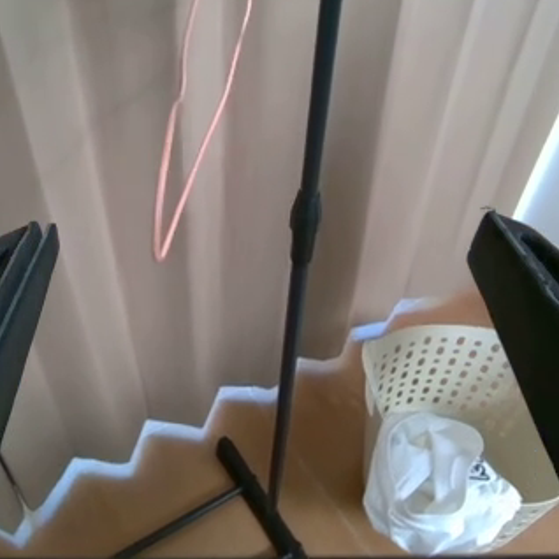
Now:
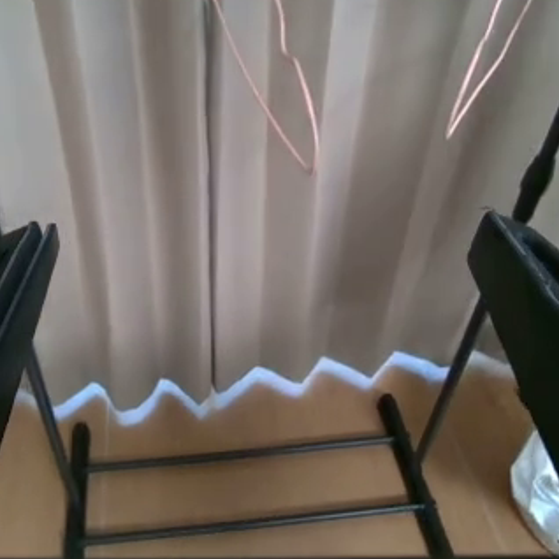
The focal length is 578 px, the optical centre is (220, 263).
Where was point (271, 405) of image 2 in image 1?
[103, 497]
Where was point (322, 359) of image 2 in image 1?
[147, 423]
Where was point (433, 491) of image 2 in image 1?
[294, 531]
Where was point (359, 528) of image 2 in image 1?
out of view
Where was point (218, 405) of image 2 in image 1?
[42, 521]
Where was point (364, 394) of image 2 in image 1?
[201, 447]
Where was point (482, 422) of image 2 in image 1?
[323, 433]
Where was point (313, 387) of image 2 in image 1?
[144, 459]
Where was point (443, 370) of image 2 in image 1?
[273, 389]
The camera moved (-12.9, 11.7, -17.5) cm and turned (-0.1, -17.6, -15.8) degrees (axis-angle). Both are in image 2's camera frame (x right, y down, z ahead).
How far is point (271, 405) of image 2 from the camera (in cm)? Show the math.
Match in image 1: (103, 497)
Lens distortion: small
Without the rotation = (103, 497) rotated by (0.1, 17.6, 15.8) degrees = (223, 473)
Shift in y = 473 - 405 = 68 px
Pixels from centre = 473 - 263 = 210 px
Depth = (focal length * move down - pixels from centre * move ahead) / shift = (578 * 11.7 - 210 * (-17.5)) / 68 = (6762.6 - (-3675)) / 68 = 10437.6 / 68 = 153.5 cm
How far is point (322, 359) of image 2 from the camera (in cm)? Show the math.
Match in image 1: (147, 423)
Lens distortion: small
Without the rotation = (147, 423) rotated by (0.1, 17.6, 15.8) degrees = (283, 420)
Shift in y = 420 - 359 = 61 px
Pixels from centre = 420 - 263 = 157 px
Depth = (focal length * move down - pixels from centre * move ahead) / shift = (578 * 11.7 - 157 * (-17.5)) / 61 = (6762.6 - (-2747.5)) / 61 = 9510.1 / 61 = 155.9 cm
